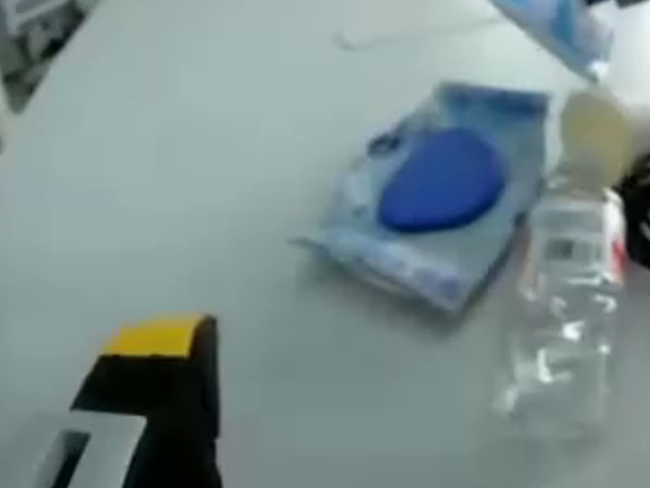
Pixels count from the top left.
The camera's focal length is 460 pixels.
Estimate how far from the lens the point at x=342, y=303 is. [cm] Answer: roughly 26.5 cm
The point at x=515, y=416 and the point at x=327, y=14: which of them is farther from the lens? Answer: the point at x=327, y=14
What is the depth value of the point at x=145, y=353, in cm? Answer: roughly 10.3 cm
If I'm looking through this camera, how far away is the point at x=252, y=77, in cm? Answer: roughly 47.3 cm
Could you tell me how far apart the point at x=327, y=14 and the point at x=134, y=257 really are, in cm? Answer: roughly 43.0 cm
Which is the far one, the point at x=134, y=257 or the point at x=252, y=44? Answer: the point at x=252, y=44
